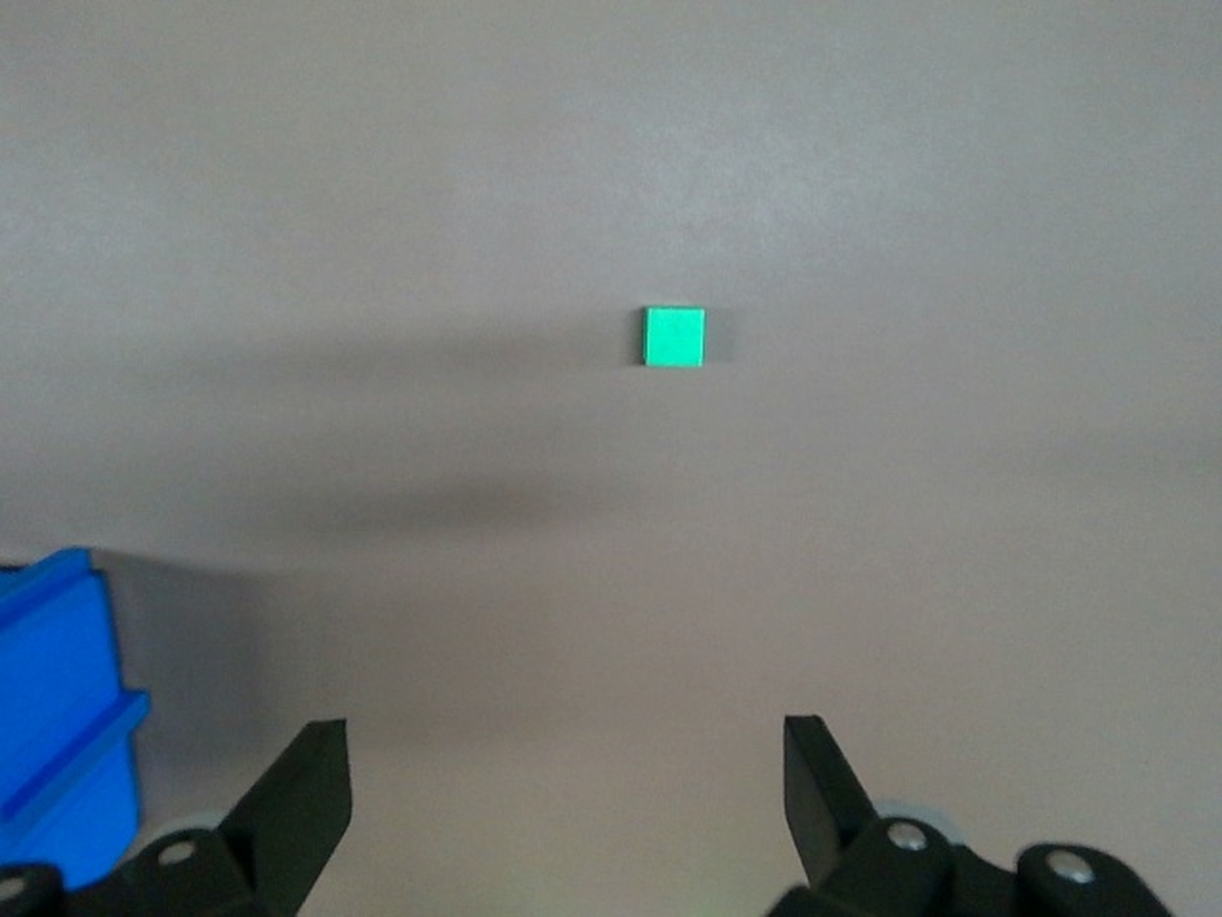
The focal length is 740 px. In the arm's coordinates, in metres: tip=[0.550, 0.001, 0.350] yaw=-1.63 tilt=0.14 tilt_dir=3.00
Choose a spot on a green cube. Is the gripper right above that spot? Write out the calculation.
Green cube: pixel (673, 325)
Going straight down, the gripper lands at: (599, 419)
Gap right in the picture ≈ 0.047 m
Gap up in the picture ≈ 0.065 m
Picture right, in the arm's axes = (cos(yaw), sin(yaw)) = (cos(-1.63), sin(-1.63)) = (-0.059, -0.998)
Picture up, in the arm's axes = (-sin(yaw), cos(yaw)) = (0.998, -0.059)
Move = gap right × picture right + gap up × picture up = 0.047 × (-0.059, -0.998) + 0.065 × (0.998, -0.059) = (0.062, -0.051) m
New position = tip + move = (0.550, 0.001) + (0.062, -0.051) = (0.612, -0.050) m
Length of the move = √(0.062² + (-0.051)²) = 0.080 m
Lined up (within 0.02 m)? 0.080 ≥ 0.02, so no
